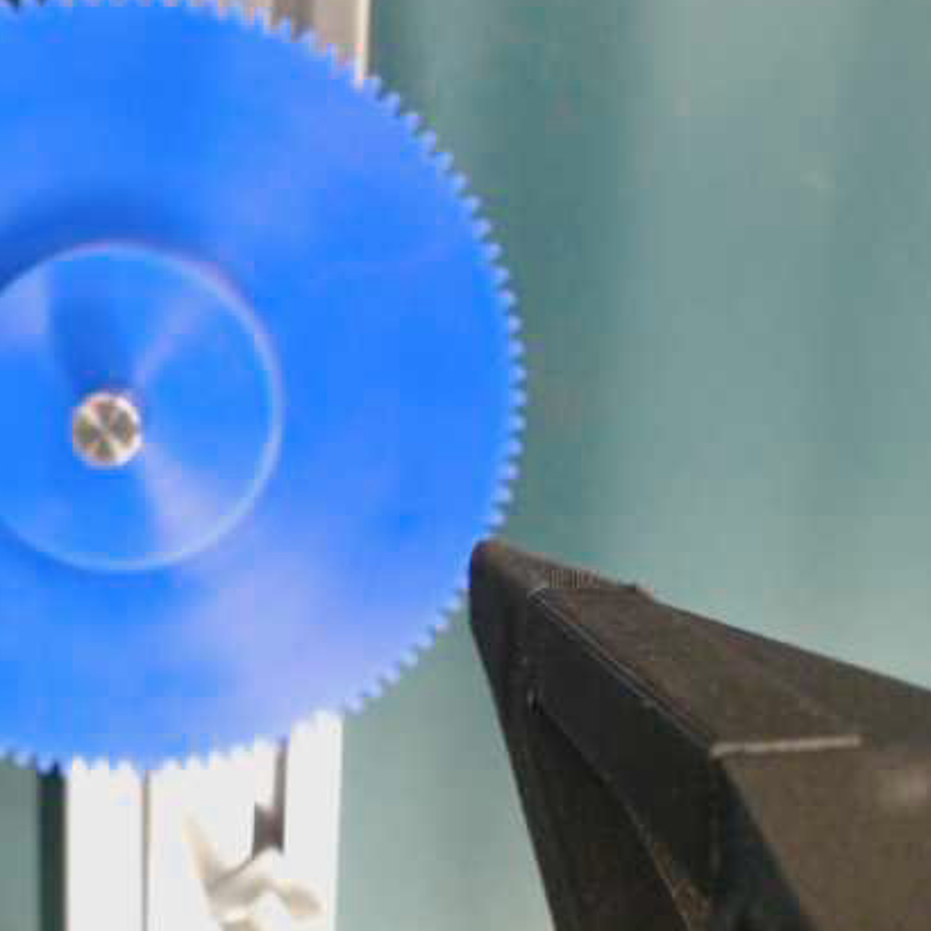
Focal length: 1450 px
the shaft at <103, 428> depth (from camera) ... 26 centimeters.
camera depth of the large gear at <121, 380> ... 27 centimeters.
